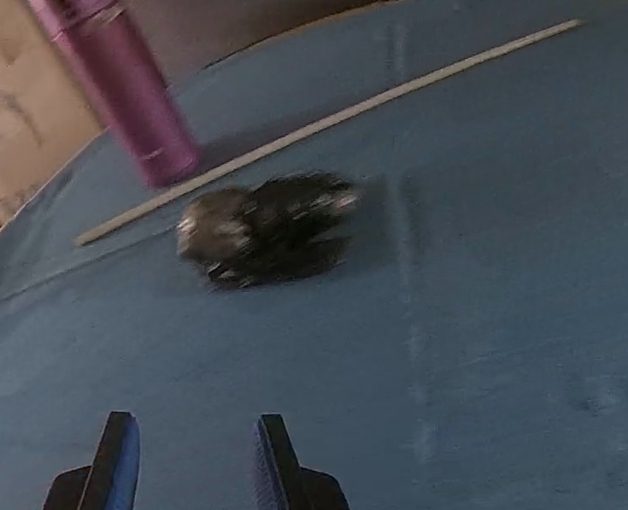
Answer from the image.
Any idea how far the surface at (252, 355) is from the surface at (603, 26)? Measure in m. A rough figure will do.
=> Best guess: 0.52 m.
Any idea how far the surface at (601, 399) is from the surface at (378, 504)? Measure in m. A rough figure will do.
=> Best guess: 0.12 m.
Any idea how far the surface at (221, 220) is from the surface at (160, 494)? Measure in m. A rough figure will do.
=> Best guess: 0.17 m.
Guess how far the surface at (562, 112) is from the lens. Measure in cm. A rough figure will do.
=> Its depth is about 39 cm.
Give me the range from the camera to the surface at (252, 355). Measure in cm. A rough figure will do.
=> 30 cm, roughly.
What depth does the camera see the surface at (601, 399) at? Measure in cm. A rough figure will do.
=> Maybe 22 cm.
